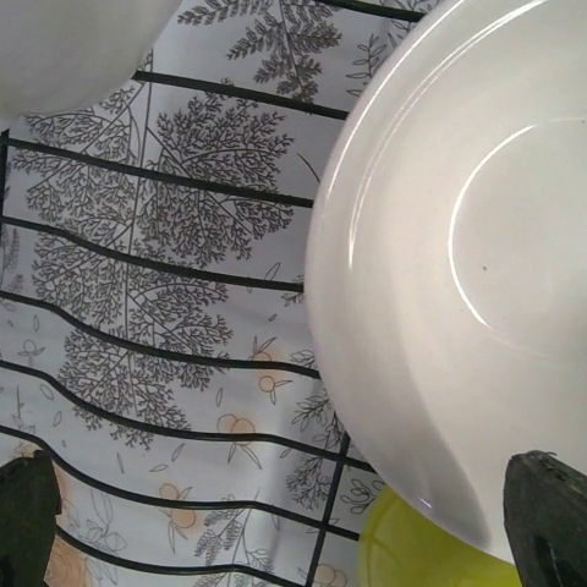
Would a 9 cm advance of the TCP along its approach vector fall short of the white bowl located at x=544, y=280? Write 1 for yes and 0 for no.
0
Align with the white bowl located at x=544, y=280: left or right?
Right.
